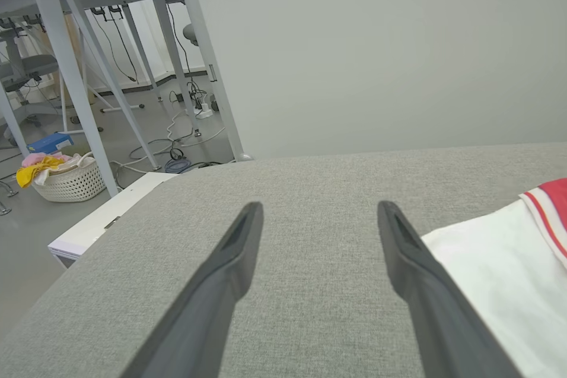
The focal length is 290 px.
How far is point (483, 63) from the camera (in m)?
0.51
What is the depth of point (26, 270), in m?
0.86
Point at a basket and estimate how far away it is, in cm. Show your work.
Location: (72, 185)
Edges: (62, 171), (77, 201)
Size in the image = √((77 − 62)² + (201 − 171)²) = 34 px
Actual size ≈ 12.4 cm
Distance = focal length × actual size ÷ size in the image = 290 × 12.4 ÷ 34 = 105.8 cm
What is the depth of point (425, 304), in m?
0.07
